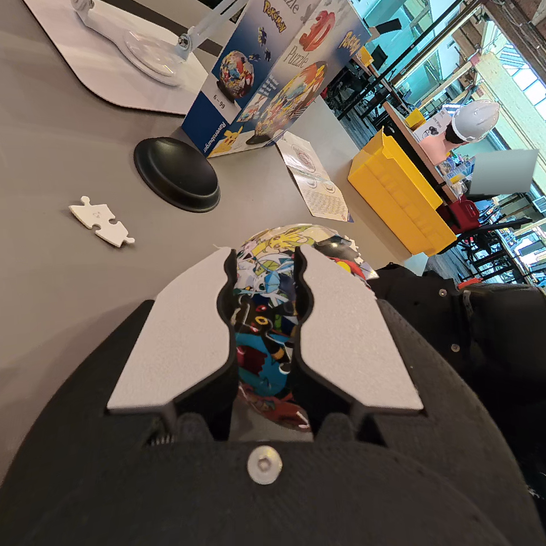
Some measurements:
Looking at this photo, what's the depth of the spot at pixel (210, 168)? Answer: 30.0 cm
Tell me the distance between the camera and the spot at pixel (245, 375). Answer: 13.6 cm
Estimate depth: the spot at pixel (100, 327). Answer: 16.8 cm
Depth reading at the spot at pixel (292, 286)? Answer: 13.2 cm
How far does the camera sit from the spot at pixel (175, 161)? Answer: 26.7 cm
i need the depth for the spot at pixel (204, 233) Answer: 26.6 cm
